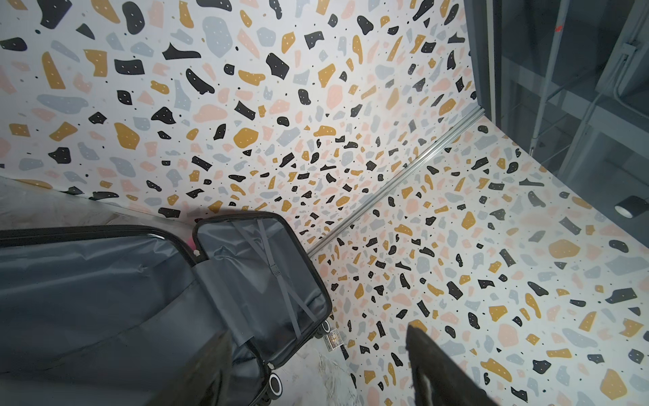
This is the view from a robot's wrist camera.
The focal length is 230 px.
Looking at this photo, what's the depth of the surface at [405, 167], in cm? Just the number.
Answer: 97.5
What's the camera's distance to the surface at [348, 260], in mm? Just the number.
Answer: 1054
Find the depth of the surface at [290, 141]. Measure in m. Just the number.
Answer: 0.661
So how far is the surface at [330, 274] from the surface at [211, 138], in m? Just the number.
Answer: 0.764
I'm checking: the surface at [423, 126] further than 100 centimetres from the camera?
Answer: No
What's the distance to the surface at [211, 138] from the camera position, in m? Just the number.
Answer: 0.566
